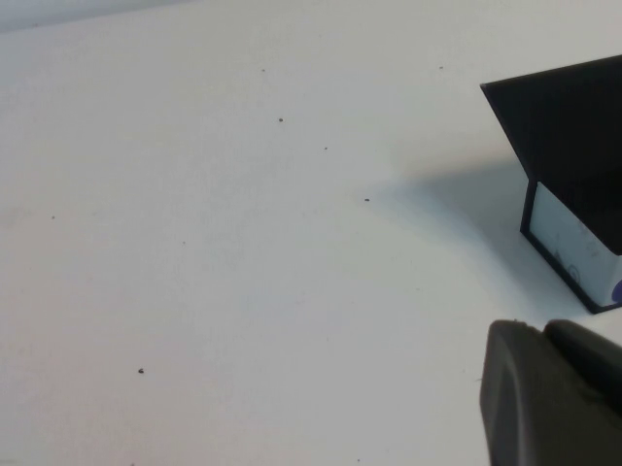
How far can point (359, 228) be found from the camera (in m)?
0.328

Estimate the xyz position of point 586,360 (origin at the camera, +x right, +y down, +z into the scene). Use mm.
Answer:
(44, 18, 93)

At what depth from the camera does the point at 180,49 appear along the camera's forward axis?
20.75 inches

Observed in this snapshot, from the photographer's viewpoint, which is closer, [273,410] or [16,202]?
[273,410]

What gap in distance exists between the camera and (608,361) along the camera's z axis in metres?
0.093

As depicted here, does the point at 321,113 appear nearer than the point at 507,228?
No

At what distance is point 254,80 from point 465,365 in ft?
1.005

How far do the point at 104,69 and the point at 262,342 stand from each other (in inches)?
13.54

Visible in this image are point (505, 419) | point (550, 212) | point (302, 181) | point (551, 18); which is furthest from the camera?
point (551, 18)

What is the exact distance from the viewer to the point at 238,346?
273 mm

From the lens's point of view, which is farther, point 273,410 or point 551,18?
point 551,18

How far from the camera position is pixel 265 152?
394 mm

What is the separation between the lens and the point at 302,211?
34.4 cm

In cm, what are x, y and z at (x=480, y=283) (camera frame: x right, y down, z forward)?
(8.5, 1.9, 29.0)

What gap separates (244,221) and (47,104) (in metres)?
0.233

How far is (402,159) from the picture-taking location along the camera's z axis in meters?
0.375

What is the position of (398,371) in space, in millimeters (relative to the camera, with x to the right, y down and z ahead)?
(40, 54, 256)

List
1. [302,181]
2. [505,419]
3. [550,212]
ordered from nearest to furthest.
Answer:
[505,419]
[550,212]
[302,181]

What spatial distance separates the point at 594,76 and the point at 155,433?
0.951 feet

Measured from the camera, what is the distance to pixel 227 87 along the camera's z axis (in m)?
0.467

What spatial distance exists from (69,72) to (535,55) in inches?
15.13

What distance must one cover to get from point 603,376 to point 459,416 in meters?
0.158

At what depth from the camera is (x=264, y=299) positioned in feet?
0.964
